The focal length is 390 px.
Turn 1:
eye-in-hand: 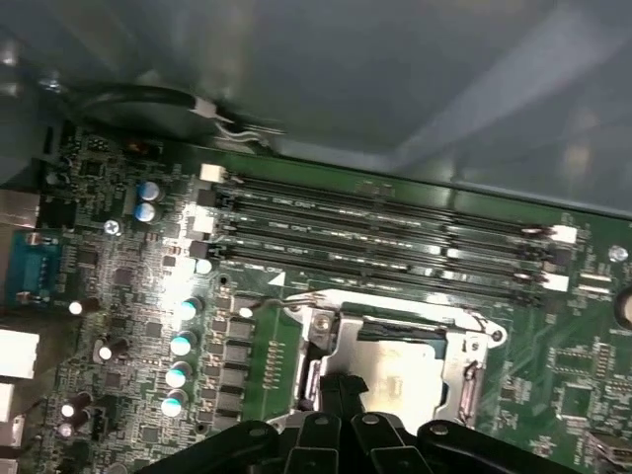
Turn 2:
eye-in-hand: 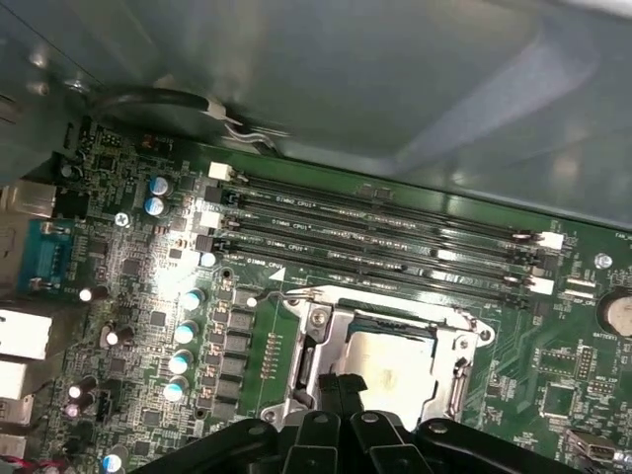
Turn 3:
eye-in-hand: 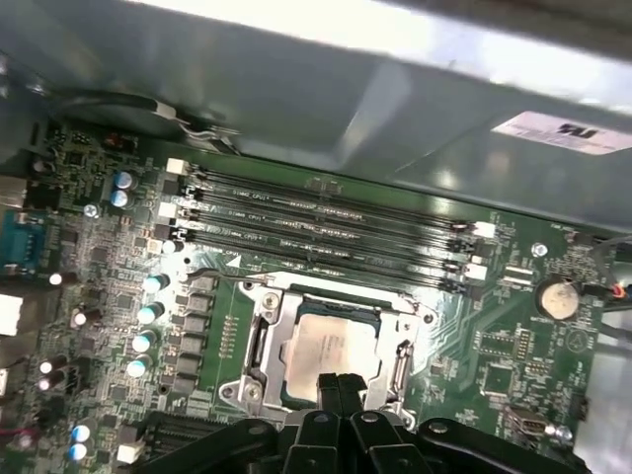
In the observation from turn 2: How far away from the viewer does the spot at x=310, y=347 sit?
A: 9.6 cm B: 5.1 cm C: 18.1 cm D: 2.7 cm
C
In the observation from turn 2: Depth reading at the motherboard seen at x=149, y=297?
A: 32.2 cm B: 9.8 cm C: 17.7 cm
C
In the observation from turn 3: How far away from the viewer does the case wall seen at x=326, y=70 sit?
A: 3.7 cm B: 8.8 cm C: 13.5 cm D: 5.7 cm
B
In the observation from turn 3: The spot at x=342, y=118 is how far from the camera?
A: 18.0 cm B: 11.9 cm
B
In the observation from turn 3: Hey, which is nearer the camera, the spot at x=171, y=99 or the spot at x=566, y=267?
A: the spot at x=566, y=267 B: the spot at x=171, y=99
B
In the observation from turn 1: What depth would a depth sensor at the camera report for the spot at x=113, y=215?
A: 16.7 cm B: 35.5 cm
A
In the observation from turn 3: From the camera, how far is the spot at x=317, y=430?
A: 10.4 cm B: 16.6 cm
A
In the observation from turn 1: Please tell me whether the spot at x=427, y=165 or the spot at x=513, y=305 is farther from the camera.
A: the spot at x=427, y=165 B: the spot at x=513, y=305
B
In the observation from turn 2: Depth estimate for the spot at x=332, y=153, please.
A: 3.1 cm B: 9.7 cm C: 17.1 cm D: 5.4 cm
C
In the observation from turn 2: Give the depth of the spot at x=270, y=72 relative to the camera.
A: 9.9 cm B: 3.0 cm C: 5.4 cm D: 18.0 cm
A
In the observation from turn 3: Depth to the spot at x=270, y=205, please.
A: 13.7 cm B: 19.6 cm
B
